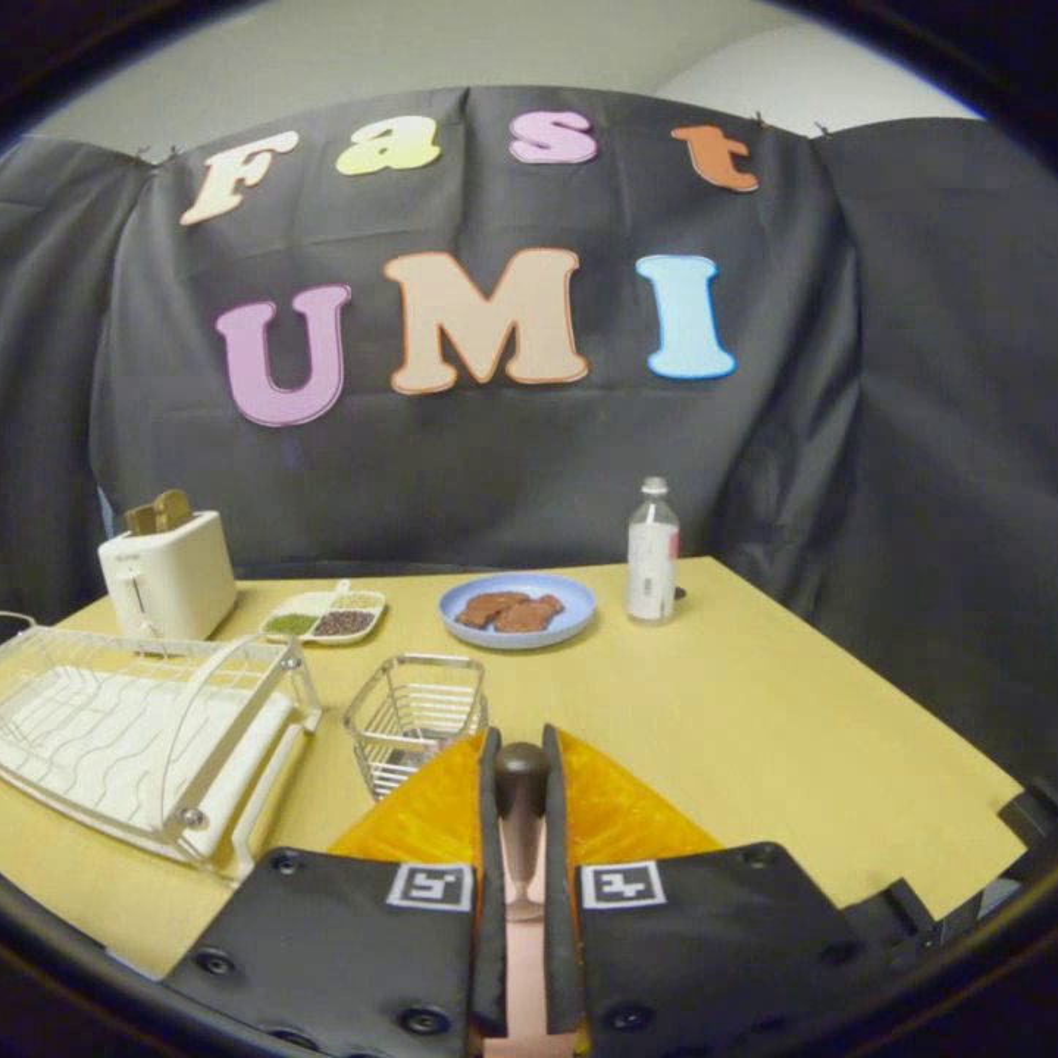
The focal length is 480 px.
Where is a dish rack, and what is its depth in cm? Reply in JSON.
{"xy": [140, 729], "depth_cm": 32.3}
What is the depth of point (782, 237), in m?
0.724
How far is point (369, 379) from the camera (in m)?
0.830
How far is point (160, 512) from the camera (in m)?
0.535
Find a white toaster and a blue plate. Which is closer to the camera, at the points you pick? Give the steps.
White toaster: at (166, 567), depth ≈ 48.4 cm
Blue plate: at (512, 582), depth ≈ 72.5 cm
Compare the depths: 48.4 < 72.5
Answer: white toaster
